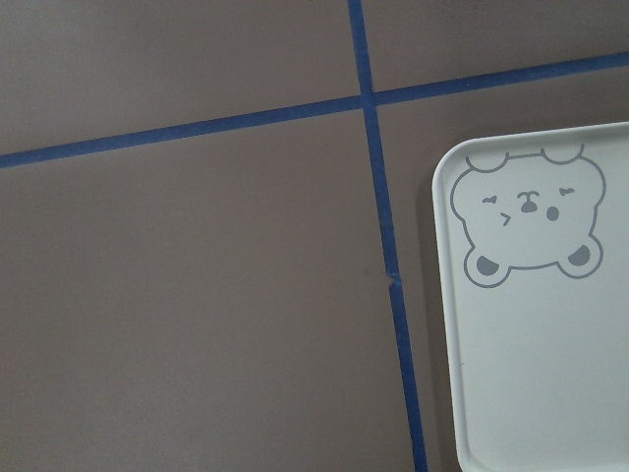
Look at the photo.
Let me know the depth of pixel (415,95). Use centimeters. Format: JSON

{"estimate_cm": 34.1}

Let me know the depth of pixel (254,232). Use centimeters. Format: JSON

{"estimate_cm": 35.3}

Let me know the depth of pixel (287,139). Use centimeters. Format: JSON

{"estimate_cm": 34.7}

Let me know the depth of pixel (594,66). Use centimeters. Format: JSON

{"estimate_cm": 33.3}

